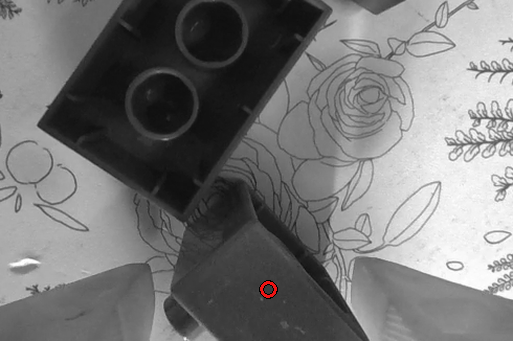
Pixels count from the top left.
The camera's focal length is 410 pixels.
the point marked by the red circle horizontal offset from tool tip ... 2 mm right
